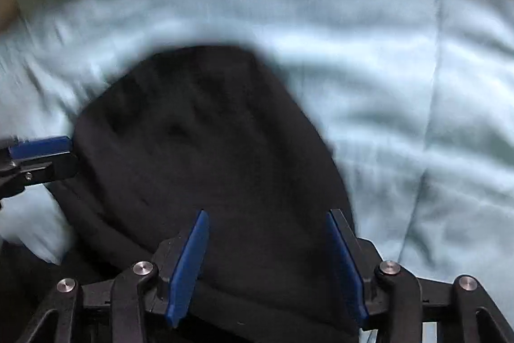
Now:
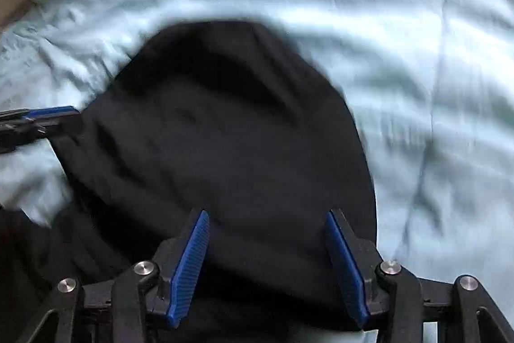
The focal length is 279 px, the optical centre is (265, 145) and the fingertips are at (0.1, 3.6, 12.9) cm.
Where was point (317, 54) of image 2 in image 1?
[310, 85]
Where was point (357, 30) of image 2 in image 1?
[351, 57]
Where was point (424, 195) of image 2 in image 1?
[416, 229]
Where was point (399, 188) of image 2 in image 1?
[392, 223]
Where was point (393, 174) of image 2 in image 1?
[387, 209]
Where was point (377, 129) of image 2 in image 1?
[372, 165]
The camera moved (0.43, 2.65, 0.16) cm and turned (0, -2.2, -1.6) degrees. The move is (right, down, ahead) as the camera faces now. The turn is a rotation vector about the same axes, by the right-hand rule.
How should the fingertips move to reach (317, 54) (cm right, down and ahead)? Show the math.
Match in image 1: (310, 85)
Lens distortion: too large to triangulate
Estimated depth ≈ 21.5 cm
Right of the camera ≈ 4.2 cm
Down from the camera ≈ -7.4 cm
Offset = (right, down, depth) - fingertips = (4.2, -7.4, 21.5) - (0.1, 3.6, 12.9) = (4.1, -11.0, 8.6) cm
Would closing now pinch that exact spot? no
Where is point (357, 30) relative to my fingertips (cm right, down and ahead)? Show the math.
Match in image 1: (351, 57)
Lens distortion: too large to triangulate
Estimated depth ≈ 21.2 cm
Right of the camera ≈ 7.8 cm
Down from the camera ≈ -9.7 cm
Offset = (right, down, depth) - fingertips = (7.8, -9.7, 21.2) - (0.1, 3.6, 12.9) = (7.7, -13.3, 8.3) cm
Would closing now pinch that exact spot? no
